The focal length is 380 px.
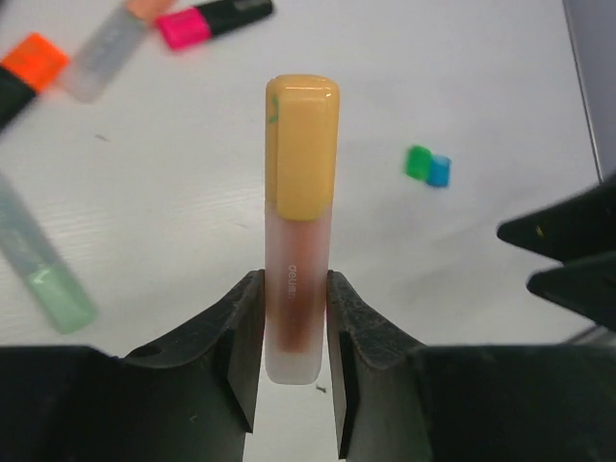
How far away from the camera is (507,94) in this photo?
0.486 metres

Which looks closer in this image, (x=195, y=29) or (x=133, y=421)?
(x=133, y=421)

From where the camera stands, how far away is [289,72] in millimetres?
343

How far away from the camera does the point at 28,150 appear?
0.818 feet

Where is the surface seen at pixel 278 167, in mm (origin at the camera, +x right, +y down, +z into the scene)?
(-10, -22, 119)

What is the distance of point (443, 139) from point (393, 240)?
14.0 cm

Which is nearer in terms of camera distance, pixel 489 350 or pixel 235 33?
pixel 489 350

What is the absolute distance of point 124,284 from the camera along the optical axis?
0.880ft

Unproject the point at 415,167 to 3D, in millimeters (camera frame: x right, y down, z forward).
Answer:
(109, -71, 391)

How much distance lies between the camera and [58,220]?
0.832 feet

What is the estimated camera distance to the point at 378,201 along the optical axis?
0.377m

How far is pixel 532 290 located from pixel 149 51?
0.313 m

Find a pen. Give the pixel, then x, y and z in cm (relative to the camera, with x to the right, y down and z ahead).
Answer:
(294,308), at (-0.6, 2.7, 13.9)

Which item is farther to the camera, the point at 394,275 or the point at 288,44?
the point at 394,275

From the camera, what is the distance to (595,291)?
197 millimetres

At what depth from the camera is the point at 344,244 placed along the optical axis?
1.162ft

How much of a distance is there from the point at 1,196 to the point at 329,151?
0.237m

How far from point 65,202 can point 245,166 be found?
0.439 ft
